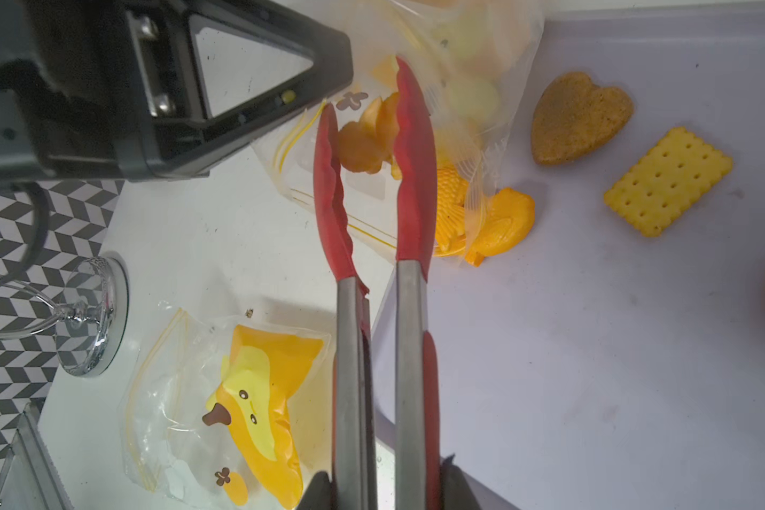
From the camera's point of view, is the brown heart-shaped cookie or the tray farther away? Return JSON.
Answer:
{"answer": "brown heart-shaped cookie"}
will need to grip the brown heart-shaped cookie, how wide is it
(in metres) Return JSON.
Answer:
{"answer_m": 0.044}
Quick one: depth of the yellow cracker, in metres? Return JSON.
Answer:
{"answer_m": 0.182}
